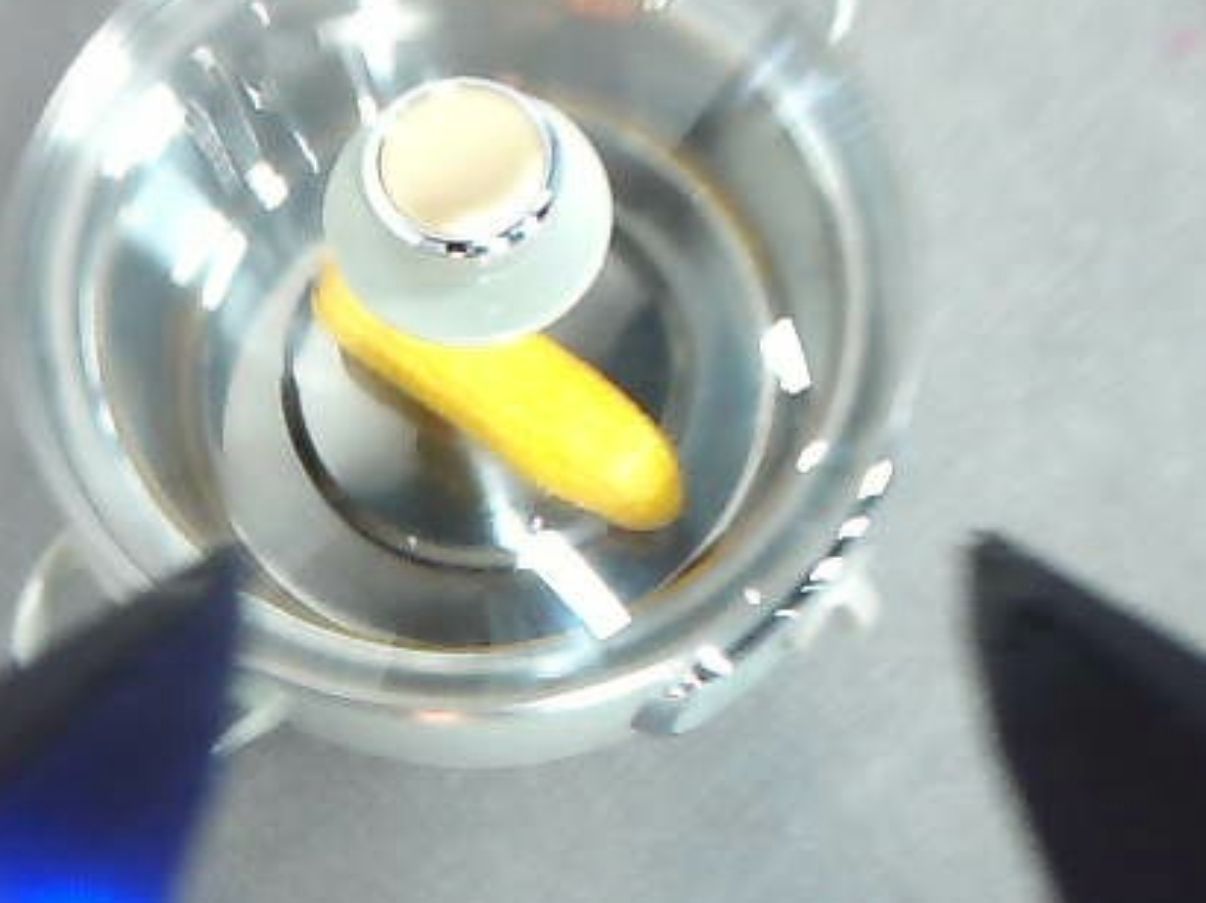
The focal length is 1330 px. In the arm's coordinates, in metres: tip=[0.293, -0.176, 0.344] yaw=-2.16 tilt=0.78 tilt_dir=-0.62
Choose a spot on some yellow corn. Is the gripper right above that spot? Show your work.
Yellow corn: at (573, 435)
Where the gripper would land: (587, 807)
Gap right in the image: about -0.004 m
Gap up in the image: about 0.097 m
Image right, in the arm's axes = (cos(yaw), sin(yaw)) = (cos(-2.16), sin(-2.16)) = (-0.556, -0.831)
Image up, in the arm's axes = (-sin(yaw), cos(yaw)) = (0.831, -0.556)
Move = gap right * image right + gap up * image up = -0.004 * (-0.556, -0.831) + 0.097 * (0.831, -0.556) = (0.083, -0.051) m
New position = tip + move = (0.293, -0.176) + (0.083, -0.051) = (0.376, -0.227) m
Length of the move = sqrt(0.083^2 + (-0.051)^2) = 0.097 m
Lined up (within 0.02 m)? 0.097 >= 0.02, so no
